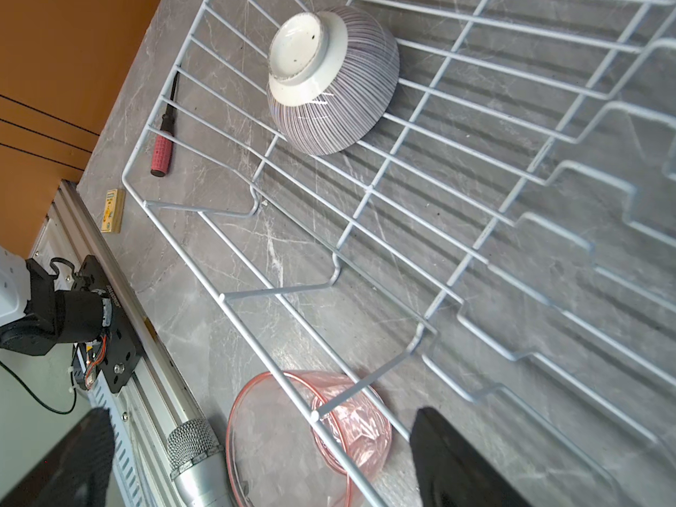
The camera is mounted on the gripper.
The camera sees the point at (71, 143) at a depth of 22.2 inches.
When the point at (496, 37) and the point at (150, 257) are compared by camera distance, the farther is the point at (150, 257).
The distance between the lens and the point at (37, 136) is 20.4 inches.
